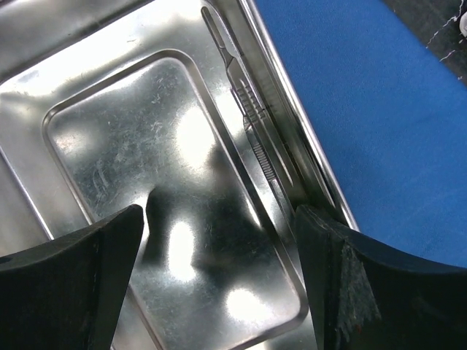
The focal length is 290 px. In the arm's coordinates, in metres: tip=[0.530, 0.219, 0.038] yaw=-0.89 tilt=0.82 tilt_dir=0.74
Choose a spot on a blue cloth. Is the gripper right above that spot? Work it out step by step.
Blue cloth: at (387, 107)
Spot straight below the gripper: (220, 206)
Gap right in the picture ≈ 0.089 m
Gap up in the picture ≈ 0.054 m
Picture right, in the arm's axes = (cos(yaw), sin(yaw)) = (cos(-0.89), sin(-0.89)) = (0.629, -0.777)
Picture up, in the arm's axes = (-sin(yaw), cos(yaw)) = (0.777, 0.629)
Move = gap right × picture right + gap up × picture up = 0.089 × (0.629, -0.777) + 0.054 × (0.777, 0.629) = (0.098, -0.035) m
Goal = tip + move = (0.530, 0.219) + (0.098, -0.035) = (0.628, 0.184) m
Length of the move = √(0.098² + (-0.035)²) = 0.104 m
Lined up (within 0.02 m)? 0.104 ≥ 0.02, so no
